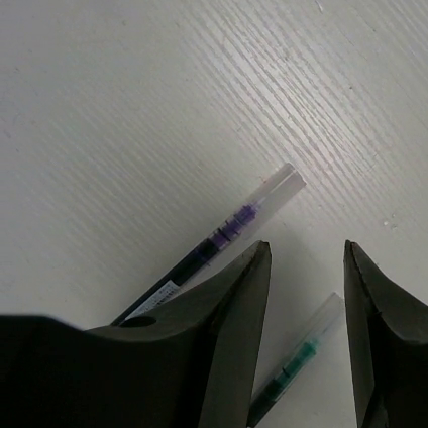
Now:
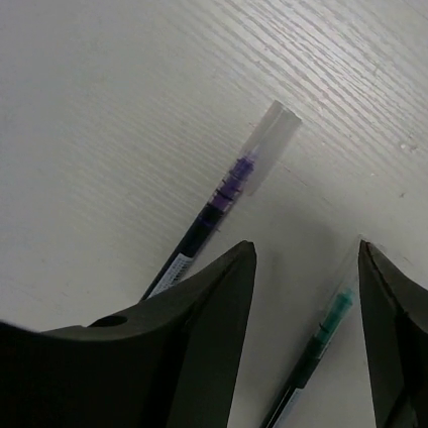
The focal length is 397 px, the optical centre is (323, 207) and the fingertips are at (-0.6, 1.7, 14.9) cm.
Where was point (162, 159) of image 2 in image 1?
[172, 191]
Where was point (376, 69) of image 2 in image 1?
[376, 154]
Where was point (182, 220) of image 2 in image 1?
[177, 250]
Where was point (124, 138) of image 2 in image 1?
[142, 164]
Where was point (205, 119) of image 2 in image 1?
[221, 164]
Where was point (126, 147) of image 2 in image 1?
[142, 173]
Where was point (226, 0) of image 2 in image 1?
[264, 70]
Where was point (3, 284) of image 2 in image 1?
out of view
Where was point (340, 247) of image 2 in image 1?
[315, 300]
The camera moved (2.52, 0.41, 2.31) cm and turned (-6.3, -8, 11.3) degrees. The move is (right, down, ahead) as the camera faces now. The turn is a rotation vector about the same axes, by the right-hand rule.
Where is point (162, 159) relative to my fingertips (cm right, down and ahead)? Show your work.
Same point in image 1: (172, 191)
Lens distortion: small
Without the rotation = (172, 191) rotated by (6.3, 8, -11.3) degrees = (227, 172)
Disparity in x = 227 − 162 = 65 px
Pixels from centre = 227 − 323 = -96 px
Depth = (focal length × move right − pixels from centre × move ahead) ÷ disparity = (397 × 2.52 − (-96) × 2.31) ÷ 65 = (1000.44 − (-221.76)) ÷ 65 = 1222.2 ÷ 65 = 18.8 cm
Right of the camera = (x − centre x) × depth ÷ focal length = (162 − 323) × 18.8 ÷ 397 = -7.6 cm
Down from the camera = (y − centre y) × depth ÷ focal length = (159 − 207) × 18.8 ÷ 397 = -2.3 cm
Offset = (right, down, depth) − fingertips = (-7.6, -2.3, 18.8) − (-0.6, 1.7, 14.9) = (-7.0, -4.0, 3.9) cm
Would closing now pinch that exact spot? no
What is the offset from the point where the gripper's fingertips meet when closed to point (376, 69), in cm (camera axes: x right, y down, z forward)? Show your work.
Same point in image 1: (376, 154)
Lens distortion: small
Without the rotation = (376, 154) rotated by (6.3, 8, -11.3) degrees = (419, 91)
Disparity in x = 419 − 376 = 43 px
Pixels from centre = 419 − 323 = 96 px
Depth = (focal length × move right − pixels from centre × move ahead) ÷ disparity = (397 × 2.52 − 96 × 2.31) ÷ 43 = (1000.44 − 221.76) ÷ 43 = 778.68 ÷ 43 = 18.1 cm
Right of the camera = (x − centre x) × depth ÷ focal length = (376 − 323) × 18.1 ÷ 397 = 2.4 cm
Down from the camera = (y − centre y) × depth ÷ focal length = (69 − 207) × 18.1 ÷ 397 = -6.3 cm
Offset = (right, down, depth) − fingertips = (2.4, -6.3, 18.1) − (-0.6, 1.7, 14.9) = (3.0, -8.0, 3.2) cm
Would closing now pinch that exact spot? no
